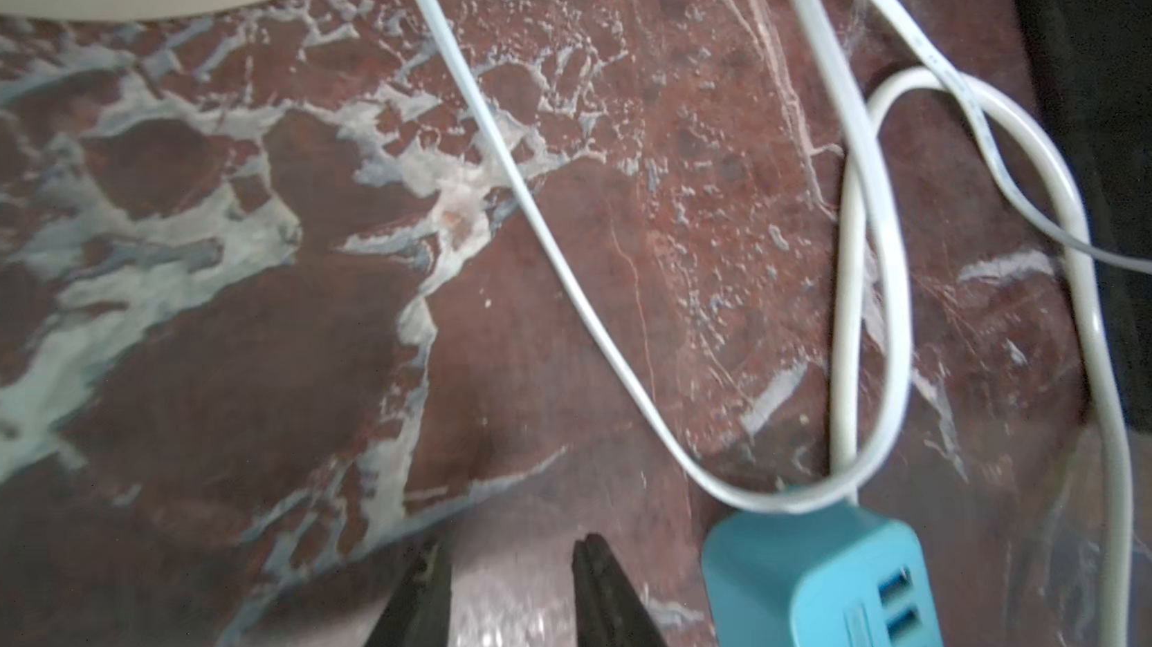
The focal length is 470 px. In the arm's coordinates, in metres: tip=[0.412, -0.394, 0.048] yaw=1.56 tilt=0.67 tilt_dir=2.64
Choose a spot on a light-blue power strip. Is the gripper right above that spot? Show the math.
Light-blue power strip: pixel (823, 610)
Spot straight below the gripper: (476, 511)
Error right in the picture ≈ 0.079 m
Error up in the picture ≈ -0.022 m
Picture right, in the arm's axes = (cos(yaw), sin(yaw)) = (cos(1.56), sin(1.56)) = (0.011, 1.000)
Picture up, in the arm's axes = (-sin(yaw), cos(yaw)) = (-1.000, 0.011)
Move = error right · picture right + error up · picture up = 0.079 · (0.011, 1.000) + (-0.022) · (-1.000, 0.011) = (0.023, 0.079) m
New position = tip + move = (0.412, -0.394) + (0.023, 0.079) = (0.435, -0.315) m
Distance to move = √(0.023² + 0.079²) = 0.082 m
Lined up (within 0.02 m)? 0.082 ≥ 0.02, so no
